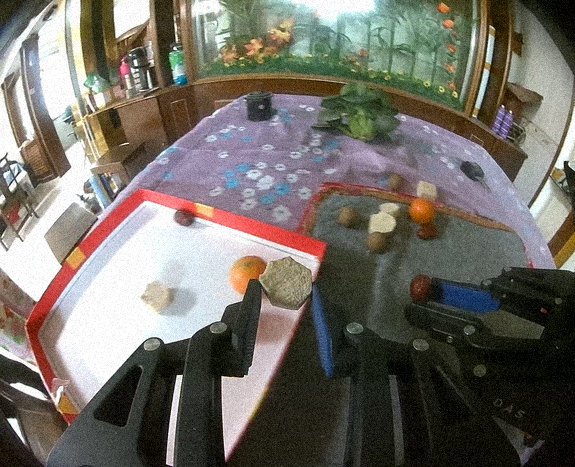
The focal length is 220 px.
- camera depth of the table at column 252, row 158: 0.350 metres
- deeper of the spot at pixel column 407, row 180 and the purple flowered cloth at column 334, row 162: the purple flowered cloth at column 334, row 162
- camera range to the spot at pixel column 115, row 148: 1.144 metres
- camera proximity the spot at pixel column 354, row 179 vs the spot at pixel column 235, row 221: the spot at pixel column 235, row 221
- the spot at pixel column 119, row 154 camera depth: 1.055 metres
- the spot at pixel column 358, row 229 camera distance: 0.241 metres
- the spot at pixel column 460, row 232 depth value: 0.239 metres
